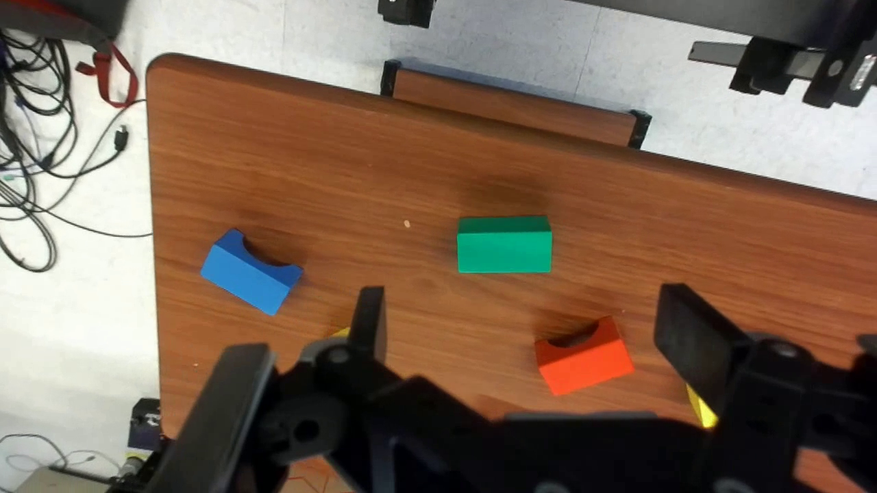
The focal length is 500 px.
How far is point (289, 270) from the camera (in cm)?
37.2
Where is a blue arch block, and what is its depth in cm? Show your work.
Position in the image: (246, 276)
Edges: (211, 248), (287, 294)
Size in pixels = sqrt((287 - 211)**2 + (294 - 248)**2) = 89 px
Real size ~ 6.1 cm
Depth = focal length * real size / size in pixels = 500 * 6.1 / 89 = 34.3 cm
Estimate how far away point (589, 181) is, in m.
0.331
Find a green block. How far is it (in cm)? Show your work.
Position in the image: (505, 244)
Edges: (457, 244), (552, 244)
Size in pixels = 552 - 457 = 95 px
Real size ~ 6.0 cm
Depth = focal length * real size / size in pixels = 500 * 6.0 / 95 = 31.6 cm
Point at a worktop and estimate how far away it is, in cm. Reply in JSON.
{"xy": [309, 157], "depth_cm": 34.7}
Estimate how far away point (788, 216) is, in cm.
32.4
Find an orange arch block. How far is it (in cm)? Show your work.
Position in the image: (586, 360)
Edges: (539, 372), (625, 342)
Size in pixels = sqrt((625 - 539)**2 + (372 - 342)**2) = 91 px
Real size ~ 6.1 cm
Depth = focal length * real size / size in pixels = 500 * 6.1 / 91 = 33.5 cm
